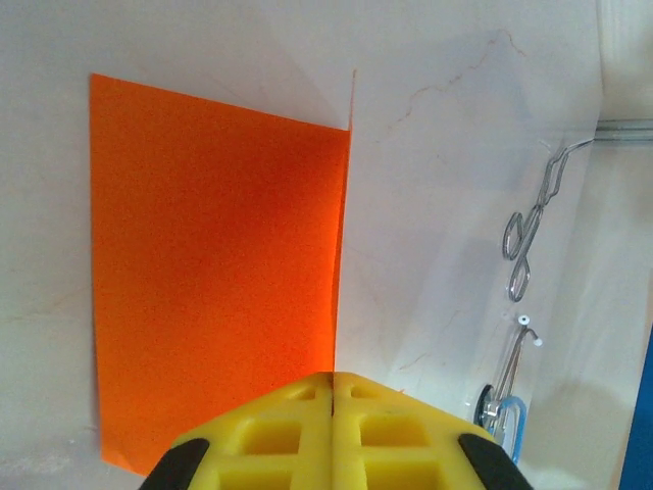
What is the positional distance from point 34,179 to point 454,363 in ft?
1.008

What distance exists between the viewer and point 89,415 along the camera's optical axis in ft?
0.353

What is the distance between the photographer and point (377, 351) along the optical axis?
22.1 cm

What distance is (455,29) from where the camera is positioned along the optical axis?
23.1 cm

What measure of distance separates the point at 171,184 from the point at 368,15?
116 millimetres

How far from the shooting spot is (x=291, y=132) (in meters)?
0.146

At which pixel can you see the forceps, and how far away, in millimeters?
(525,240), 414 millimeters

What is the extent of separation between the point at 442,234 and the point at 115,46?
212 millimetres

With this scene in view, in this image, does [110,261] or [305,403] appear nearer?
[305,403]

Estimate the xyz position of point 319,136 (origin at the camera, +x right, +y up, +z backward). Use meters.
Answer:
(-0.003, 0.042, -0.157)

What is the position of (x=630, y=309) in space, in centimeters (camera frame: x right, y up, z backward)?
(49.1, -10.6, -64.3)

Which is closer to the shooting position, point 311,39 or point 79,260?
point 79,260

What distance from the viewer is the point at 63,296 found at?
9.8 centimetres

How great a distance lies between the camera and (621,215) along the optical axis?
2.255 feet

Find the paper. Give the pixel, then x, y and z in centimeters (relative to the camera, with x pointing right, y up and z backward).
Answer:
(215,265), at (-3.6, -0.7, -13.0)

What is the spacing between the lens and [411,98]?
0.677ft

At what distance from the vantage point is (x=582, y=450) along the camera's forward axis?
2.048 ft

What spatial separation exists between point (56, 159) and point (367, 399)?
0.088 m

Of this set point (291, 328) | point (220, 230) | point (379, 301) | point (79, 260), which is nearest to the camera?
point (79, 260)
